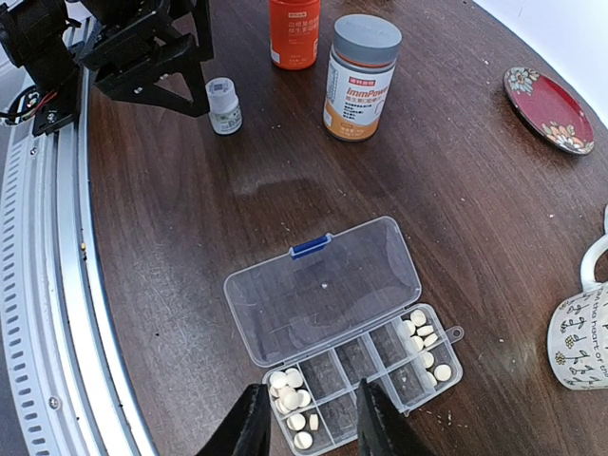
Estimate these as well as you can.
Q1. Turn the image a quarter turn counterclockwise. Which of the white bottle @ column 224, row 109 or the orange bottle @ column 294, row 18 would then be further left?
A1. the orange bottle

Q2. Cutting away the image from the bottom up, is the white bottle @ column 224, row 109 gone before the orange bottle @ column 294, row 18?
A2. yes

